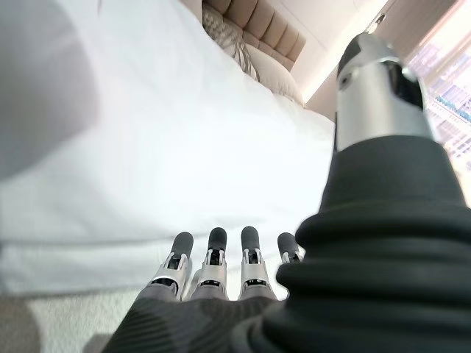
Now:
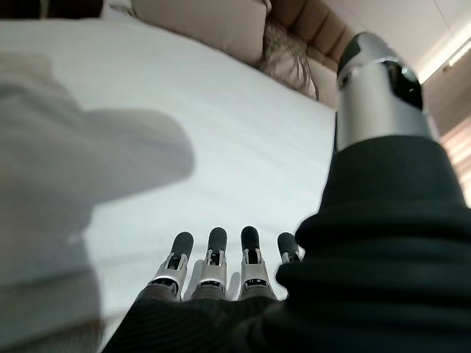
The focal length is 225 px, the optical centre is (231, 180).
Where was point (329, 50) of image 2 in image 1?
[262, 35]
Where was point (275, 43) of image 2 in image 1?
[215, 30]
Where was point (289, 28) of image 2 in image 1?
[224, 14]
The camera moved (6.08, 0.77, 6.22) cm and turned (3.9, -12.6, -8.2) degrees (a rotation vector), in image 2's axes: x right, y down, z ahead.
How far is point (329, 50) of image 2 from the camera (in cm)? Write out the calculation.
In image 1: (262, 35)
Lens distortion: small
With the camera's turn undone = (262, 35) rotated by (-3.9, 12.6, 8.2) degrees = (333, 57)
Shift in y = 57 - 50 = 7 px, too small to triangulate
Depth ≈ 150.1 cm
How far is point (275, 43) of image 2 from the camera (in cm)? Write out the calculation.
In image 1: (215, 30)
Lens distortion: small
With the camera's turn undone = (215, 30) rotated by (-3.9, 12.6, 8.2) degrees = (284, 51)
Shift in x = 284 - 275 = 9 px, too small to triangulate
Depth ≈ 110.0 cm
